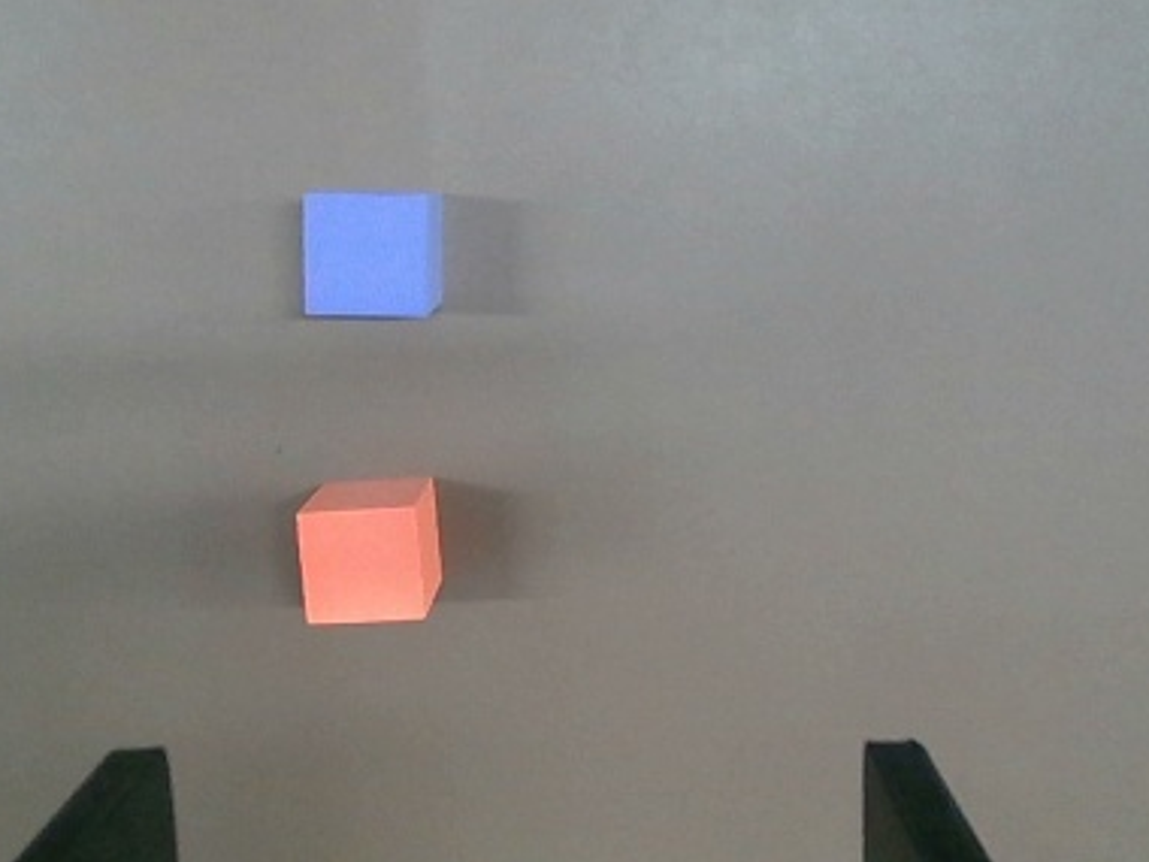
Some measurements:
**How wide is the orange block at (x=364, y=530) from the gripper's point of view (centimeters)?**
7.2 cm

**how wide the blue block at (x=370, y=243) is (centimeters)?**
6.6 cm

**Camera-to-blue block at (x=370, y=243) range (centimeters)?**
56.9 cm

